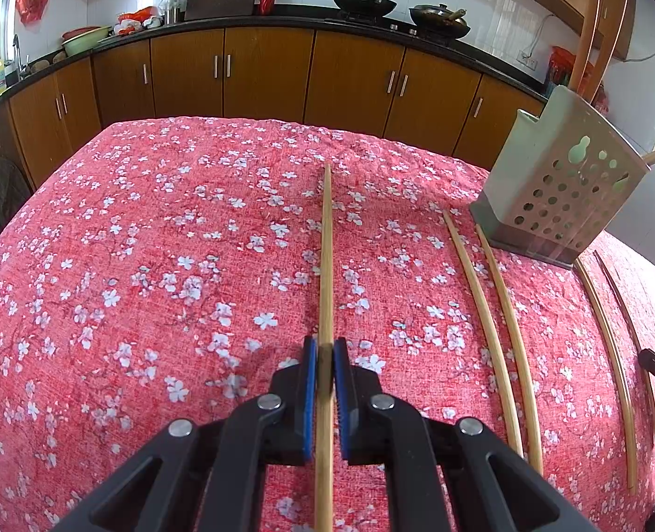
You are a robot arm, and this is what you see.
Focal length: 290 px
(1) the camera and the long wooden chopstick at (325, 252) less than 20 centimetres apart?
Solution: Yes.
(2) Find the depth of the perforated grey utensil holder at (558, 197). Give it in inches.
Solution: 6.5 inches.
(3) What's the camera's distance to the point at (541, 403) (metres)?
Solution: 0.124 metres.
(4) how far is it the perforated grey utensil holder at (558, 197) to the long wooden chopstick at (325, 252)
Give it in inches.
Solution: 7.3 inches.
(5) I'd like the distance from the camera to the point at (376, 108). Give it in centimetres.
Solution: 115.6 centimetres.
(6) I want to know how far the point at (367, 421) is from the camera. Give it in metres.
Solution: 0.066 metres.
